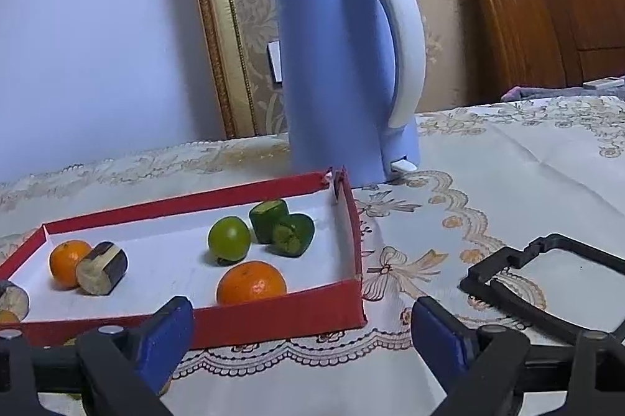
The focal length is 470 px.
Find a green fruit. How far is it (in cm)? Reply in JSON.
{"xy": [231, 235], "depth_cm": 36.3}
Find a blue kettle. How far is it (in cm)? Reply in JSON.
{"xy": [347, 19], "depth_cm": 43.5}
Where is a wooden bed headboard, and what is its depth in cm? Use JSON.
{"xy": [555, 13], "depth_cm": 99.5}
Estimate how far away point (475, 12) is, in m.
1.064
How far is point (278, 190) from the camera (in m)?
0.438
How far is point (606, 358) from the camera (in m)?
0.074
